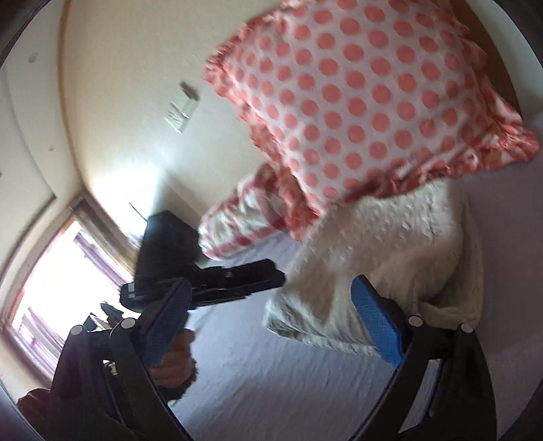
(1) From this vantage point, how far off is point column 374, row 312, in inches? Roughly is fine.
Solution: 3 in.
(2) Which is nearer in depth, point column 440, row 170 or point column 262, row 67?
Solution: Point column 440, row 170.
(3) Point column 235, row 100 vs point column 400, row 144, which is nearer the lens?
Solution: Point column 400, row 144.
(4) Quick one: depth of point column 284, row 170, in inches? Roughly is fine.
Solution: 18 in.
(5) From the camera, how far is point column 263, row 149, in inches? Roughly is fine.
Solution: 18 in.
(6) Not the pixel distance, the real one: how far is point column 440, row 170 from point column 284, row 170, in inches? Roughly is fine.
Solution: 12 in.
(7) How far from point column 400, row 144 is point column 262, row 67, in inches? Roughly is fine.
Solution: 10 in.
